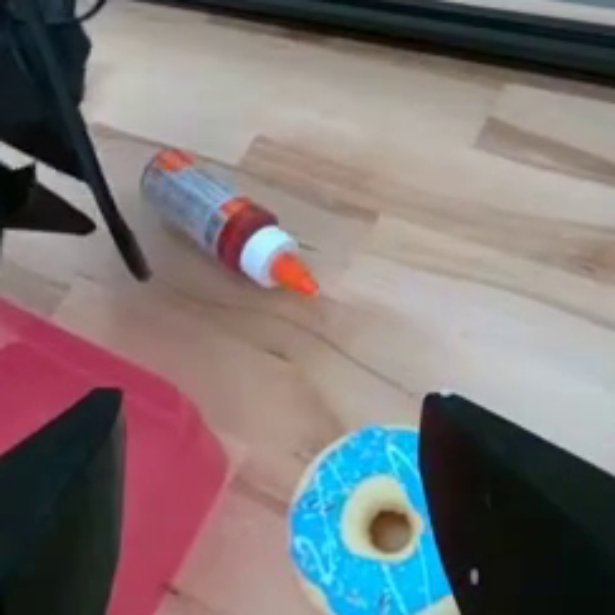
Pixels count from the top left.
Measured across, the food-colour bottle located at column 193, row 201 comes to 0.032 m.
